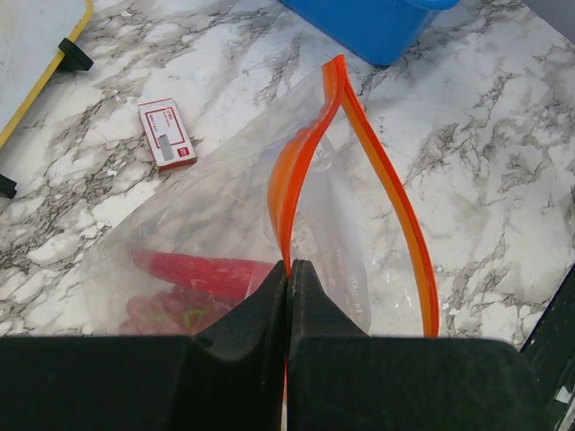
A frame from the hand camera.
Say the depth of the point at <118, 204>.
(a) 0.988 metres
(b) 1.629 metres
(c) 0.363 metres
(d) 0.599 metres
(c) 0.363 metres
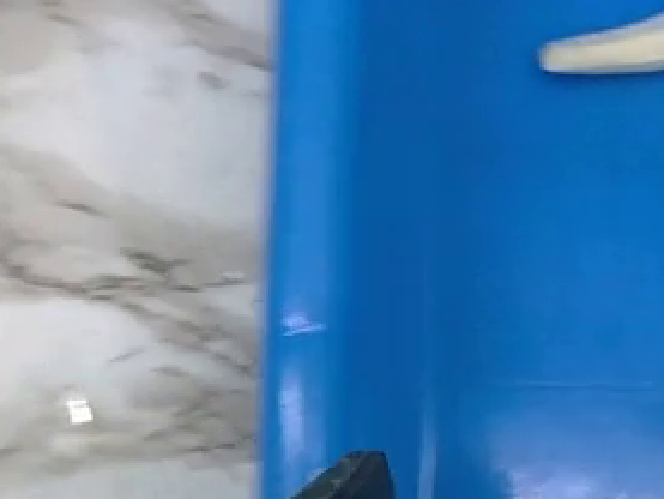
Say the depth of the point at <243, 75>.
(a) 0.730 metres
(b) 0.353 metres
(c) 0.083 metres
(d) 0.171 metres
(b) 0.353 metres
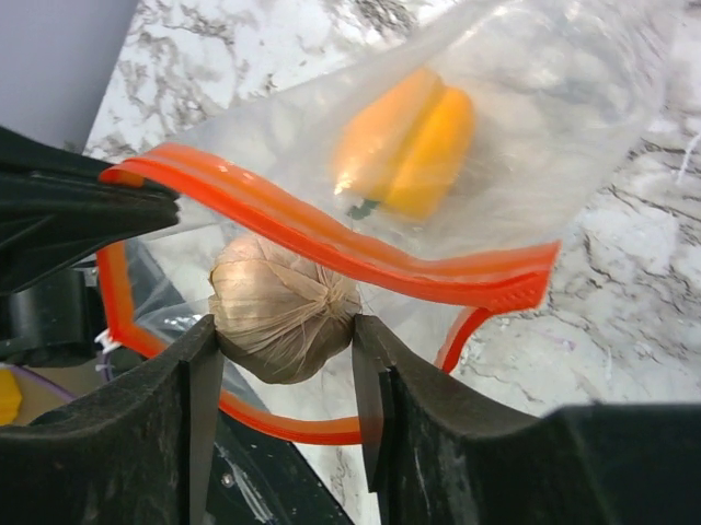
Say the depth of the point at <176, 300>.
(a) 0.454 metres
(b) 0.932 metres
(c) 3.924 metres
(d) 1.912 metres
(a) 0.454 metres
